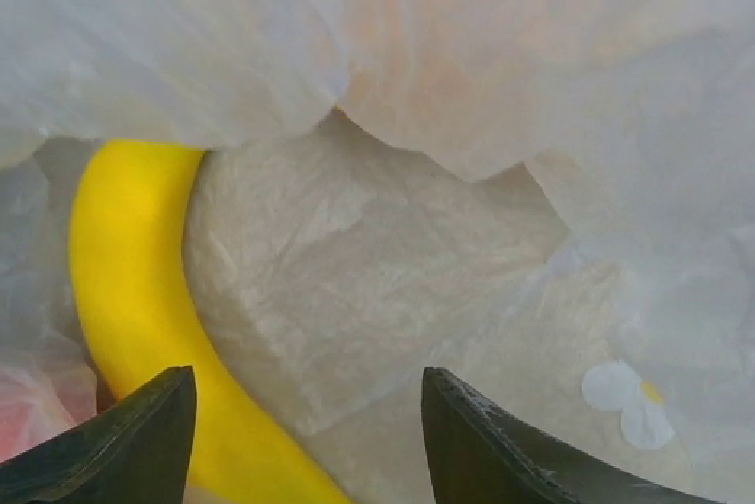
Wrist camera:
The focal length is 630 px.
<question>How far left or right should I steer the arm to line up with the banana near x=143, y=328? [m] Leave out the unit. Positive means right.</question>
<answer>-0.049</answer>
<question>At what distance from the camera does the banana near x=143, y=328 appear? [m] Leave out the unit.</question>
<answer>0.187</answer>
